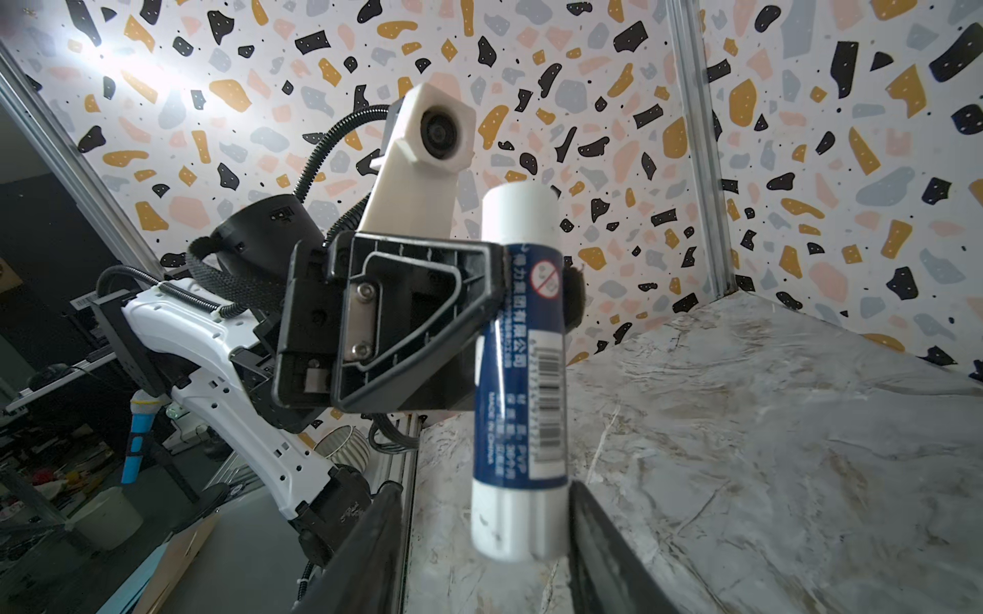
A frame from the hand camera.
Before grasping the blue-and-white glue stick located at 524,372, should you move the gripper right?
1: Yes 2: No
1: Yes
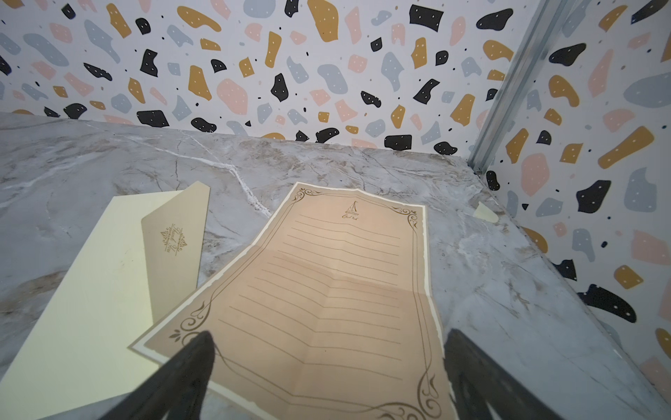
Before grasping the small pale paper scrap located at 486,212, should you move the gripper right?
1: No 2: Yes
2: Yes
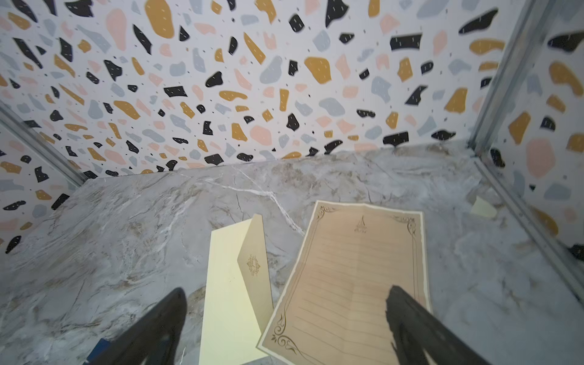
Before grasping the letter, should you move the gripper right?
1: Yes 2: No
1: Yes
